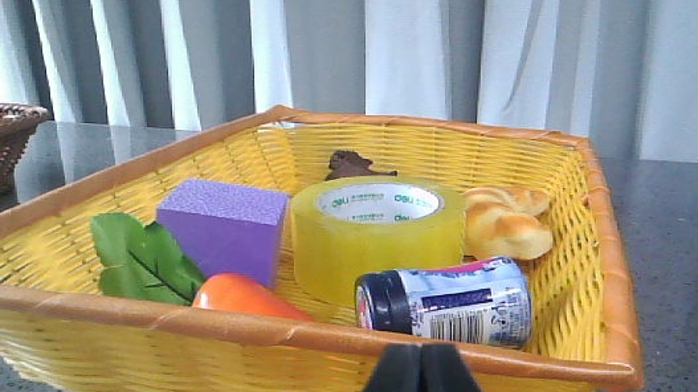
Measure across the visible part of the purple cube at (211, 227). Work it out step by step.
Real size: about 6.0 cm
Edge pixels: (156, 218), (280, 239)
Size in pixels = sqrt((280 - 156)^2 + (239 - 218)^2) = 126 px
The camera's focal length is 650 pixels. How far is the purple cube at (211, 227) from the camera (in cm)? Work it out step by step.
Depth = focal length * real size / size in pixels = 650 * 6.0 / 126 = 31.0 cm
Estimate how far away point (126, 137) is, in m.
0.758
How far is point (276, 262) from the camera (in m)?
0.344
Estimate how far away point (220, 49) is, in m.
0.772
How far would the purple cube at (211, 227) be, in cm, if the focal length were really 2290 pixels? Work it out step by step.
Depth = focal length * real size / size in pixels = 2290 * 6.0 / 126 = 109.0 cm
